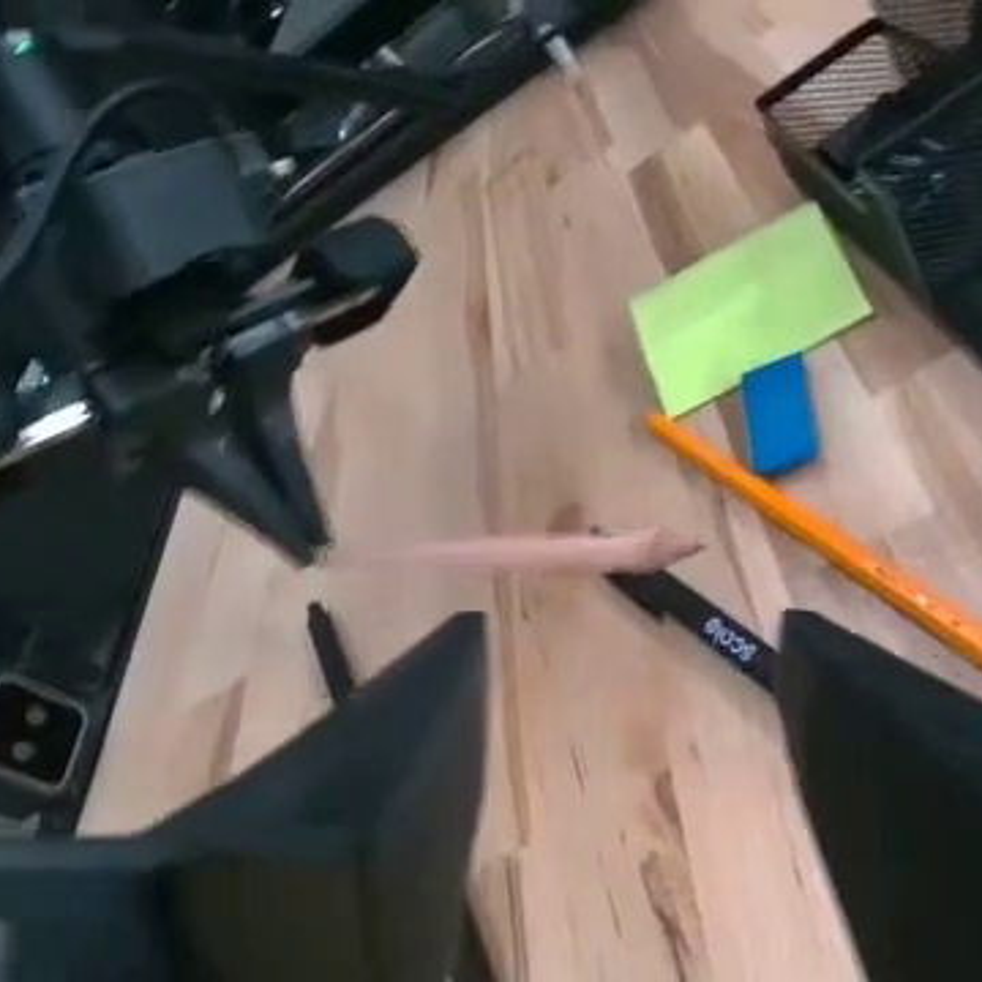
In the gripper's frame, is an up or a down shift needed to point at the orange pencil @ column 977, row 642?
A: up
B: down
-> B
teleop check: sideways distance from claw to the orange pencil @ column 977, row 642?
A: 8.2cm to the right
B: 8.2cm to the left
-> A
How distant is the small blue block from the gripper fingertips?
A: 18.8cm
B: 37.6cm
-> A
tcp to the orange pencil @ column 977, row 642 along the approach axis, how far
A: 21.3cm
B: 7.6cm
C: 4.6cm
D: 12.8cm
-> B
